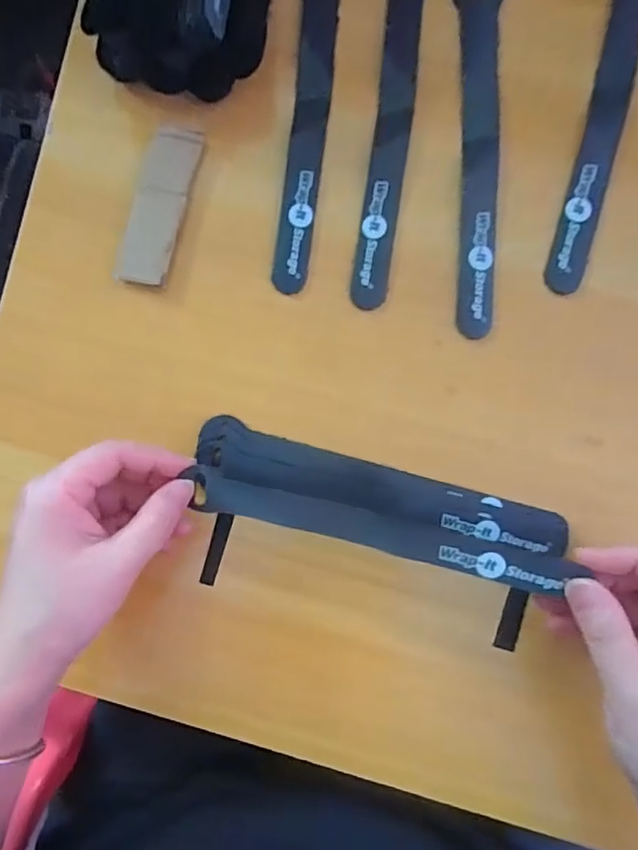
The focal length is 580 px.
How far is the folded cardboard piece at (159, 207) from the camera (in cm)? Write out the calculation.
Edge pixels: (181, 129), (136, 285)
Physical size ≈ 9.0 cm
Size in pixels = √((181 − 136)² + (285 − 129)²) = 162 px
Depth = focal length × physical size / size in pixels = 580 × 9.0 / 162 = 32.2 cm
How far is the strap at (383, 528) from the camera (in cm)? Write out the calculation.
Edge pixels: (184, 476), (587, 578)
Physical size ≈ 20.6 cm
Size in pixels = √((587 − 184)² + (578 − 476)²) = 416 px
Depth = focal length × physical size / size in pixels = 580 × 20.6 / 416 = 28.7 cm
